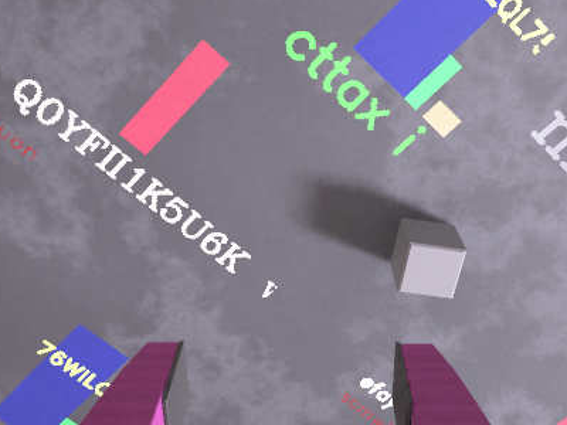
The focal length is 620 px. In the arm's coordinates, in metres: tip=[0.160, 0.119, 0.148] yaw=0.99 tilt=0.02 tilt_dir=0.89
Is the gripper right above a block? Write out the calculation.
Block: pixel (427, 258)
Spot straight below the gripper: (294, 176)
Error right in the picture ~ 0.041 m
Error up in the picture ~ -0.020 m
Picture right, in the arm's axes = (cos(yaw), sin(yaw)) = (cos(0.99), sin(0.99)) = (0.549, 0.836)
Picture up, in the arm's axes = (-sin(yaw), cos(yaw)) = (-0.836, 0.549)
Move = error right * picture right + error up * picture up = 0.041 * (0.549, 0.836) + (-0.020) * (-0.836, 0.549) = (0.039, 0.023) m
Target = tip + move = (0.160, 0.119) + (0.039, 0.023) = (0.199, 0.142) m
Distance to move = sqrt(0.039**2 + 0.023**2) = 0.045 m
Lined up (within 0.02 m)? 0.045 >= 0.02, so no
